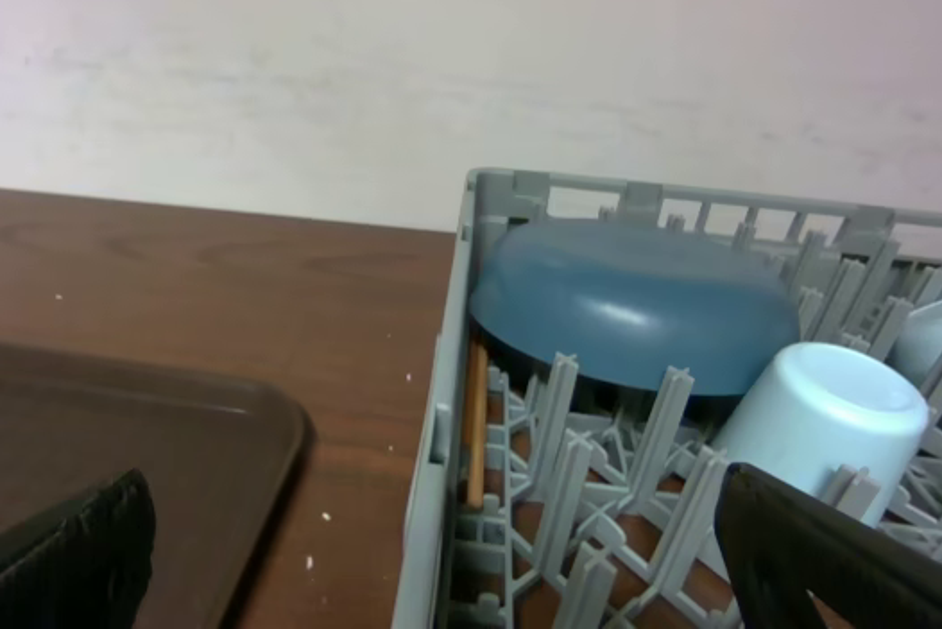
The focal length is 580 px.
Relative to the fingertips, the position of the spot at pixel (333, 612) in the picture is lower.
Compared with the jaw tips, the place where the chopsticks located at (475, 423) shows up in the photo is higher.
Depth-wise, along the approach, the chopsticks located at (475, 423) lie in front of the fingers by 19.8 centimeters.
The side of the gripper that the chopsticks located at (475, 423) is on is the right.
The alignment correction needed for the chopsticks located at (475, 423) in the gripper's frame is 2.9 centimeters to the right and 12.6 centimeters down.
